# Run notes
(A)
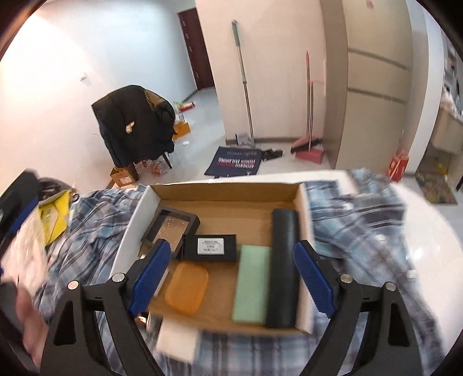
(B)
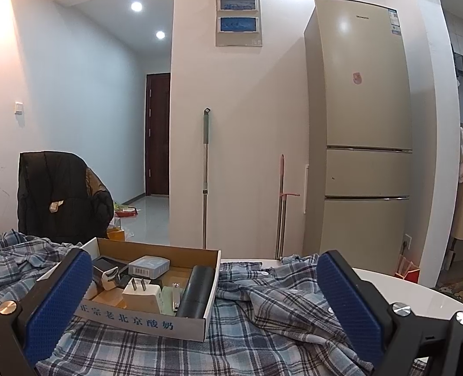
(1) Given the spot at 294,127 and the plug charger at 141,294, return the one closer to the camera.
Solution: The plug charger at 141,294
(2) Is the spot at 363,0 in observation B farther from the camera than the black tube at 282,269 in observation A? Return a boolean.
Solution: True
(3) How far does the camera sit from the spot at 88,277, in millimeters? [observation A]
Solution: About 215 millimetres
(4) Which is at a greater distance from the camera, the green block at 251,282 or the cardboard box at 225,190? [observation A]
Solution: The cardboard box
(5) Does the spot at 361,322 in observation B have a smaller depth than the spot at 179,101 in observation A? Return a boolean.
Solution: True
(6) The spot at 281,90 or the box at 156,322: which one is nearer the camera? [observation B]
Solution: The box at 156,322
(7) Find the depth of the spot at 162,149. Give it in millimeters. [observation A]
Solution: About 1391 millimetres
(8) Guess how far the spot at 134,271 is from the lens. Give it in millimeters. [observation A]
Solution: About 71 millimetres
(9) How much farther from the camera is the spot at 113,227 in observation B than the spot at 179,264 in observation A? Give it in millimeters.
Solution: 2050 millimetres
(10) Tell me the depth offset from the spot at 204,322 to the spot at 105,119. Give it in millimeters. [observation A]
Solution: About 856 millimetres
